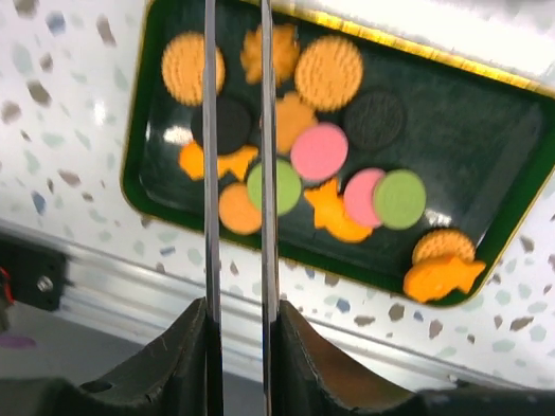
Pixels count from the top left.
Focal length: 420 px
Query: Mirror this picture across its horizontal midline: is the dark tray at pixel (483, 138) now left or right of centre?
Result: Right
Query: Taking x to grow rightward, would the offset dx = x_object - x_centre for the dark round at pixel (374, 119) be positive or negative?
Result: Positive
